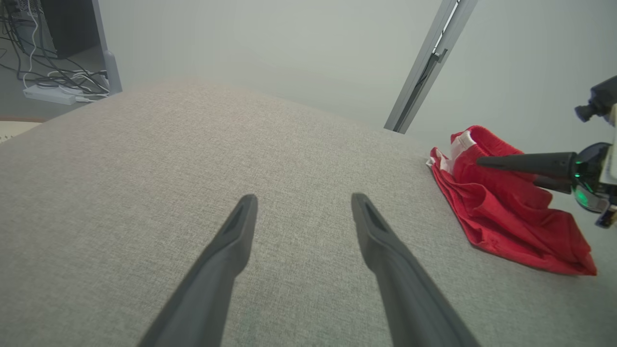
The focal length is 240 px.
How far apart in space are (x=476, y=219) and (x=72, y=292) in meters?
0.34

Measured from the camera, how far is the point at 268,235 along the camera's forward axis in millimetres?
189

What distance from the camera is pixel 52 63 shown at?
3.255 ft

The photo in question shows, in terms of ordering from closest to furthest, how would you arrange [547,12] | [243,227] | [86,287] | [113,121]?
[243,227] < [86,287] < [113,121] < [547,12]

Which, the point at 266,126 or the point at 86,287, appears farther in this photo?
the point at 266,126

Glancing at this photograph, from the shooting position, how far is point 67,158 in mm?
209

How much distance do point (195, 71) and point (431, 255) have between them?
2.695ft

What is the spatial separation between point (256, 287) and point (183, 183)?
11.6 centimetres

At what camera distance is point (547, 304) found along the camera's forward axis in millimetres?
195

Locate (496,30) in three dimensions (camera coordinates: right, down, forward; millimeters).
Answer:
(454, -375, 538)

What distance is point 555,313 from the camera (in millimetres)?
190

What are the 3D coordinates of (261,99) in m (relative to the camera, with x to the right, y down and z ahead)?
(-0.080, -0.150, 0.407)

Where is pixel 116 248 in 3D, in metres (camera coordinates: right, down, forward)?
(-0.131, 0.043, 0.158)

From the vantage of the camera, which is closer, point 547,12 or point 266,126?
point 266,126

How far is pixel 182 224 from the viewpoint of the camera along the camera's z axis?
7.12 inches

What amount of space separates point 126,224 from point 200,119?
0.17m

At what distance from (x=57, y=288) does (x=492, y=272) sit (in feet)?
1.08

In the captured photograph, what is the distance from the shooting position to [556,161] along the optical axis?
20.2 centimetres

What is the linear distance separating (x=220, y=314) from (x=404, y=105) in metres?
0.74

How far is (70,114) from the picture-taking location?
10.48 inches

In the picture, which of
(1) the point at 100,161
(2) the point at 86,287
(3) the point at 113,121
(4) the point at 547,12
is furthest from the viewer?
(4) the point at 547,12

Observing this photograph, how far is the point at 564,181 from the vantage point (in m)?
0.21

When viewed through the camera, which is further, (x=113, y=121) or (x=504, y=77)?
(x=504, y=77)
